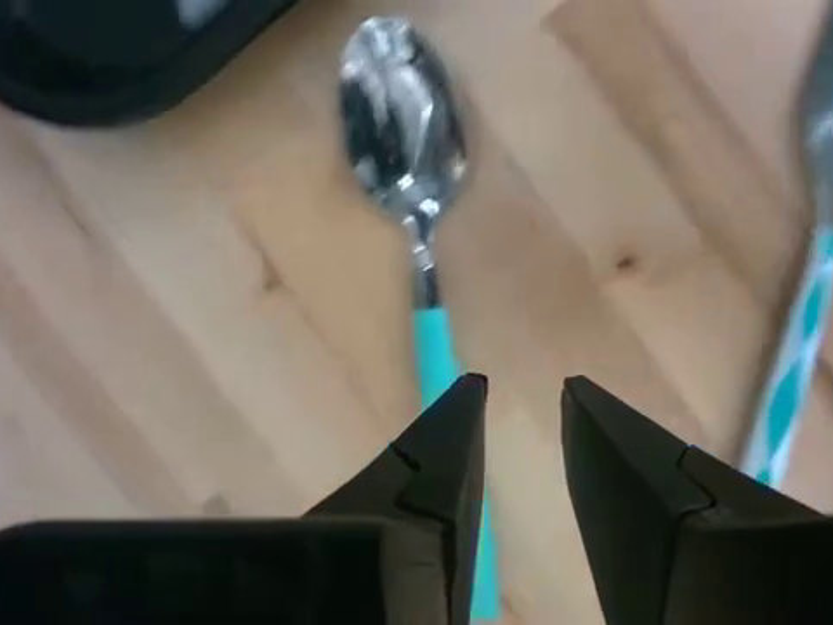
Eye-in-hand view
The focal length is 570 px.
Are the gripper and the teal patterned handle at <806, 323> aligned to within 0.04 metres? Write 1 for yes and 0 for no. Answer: 0
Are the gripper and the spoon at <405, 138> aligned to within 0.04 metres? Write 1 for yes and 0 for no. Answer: 0
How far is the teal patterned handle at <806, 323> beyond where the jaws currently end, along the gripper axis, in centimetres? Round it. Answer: Roughly 5 centimetres
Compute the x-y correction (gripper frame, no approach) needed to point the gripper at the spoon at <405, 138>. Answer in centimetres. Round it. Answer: Left 3 centimetres, up 4 centimetres
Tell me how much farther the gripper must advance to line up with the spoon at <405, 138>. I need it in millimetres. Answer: Roughly 84 millimetres
